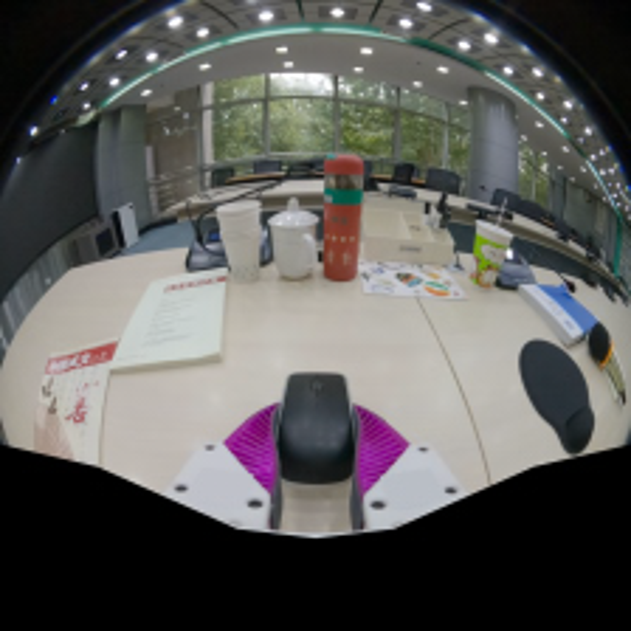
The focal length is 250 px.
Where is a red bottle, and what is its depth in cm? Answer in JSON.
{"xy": [342, 173], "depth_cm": 34.2}
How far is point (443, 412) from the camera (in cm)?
22.2
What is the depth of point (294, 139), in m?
4.092
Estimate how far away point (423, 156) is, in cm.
427.9
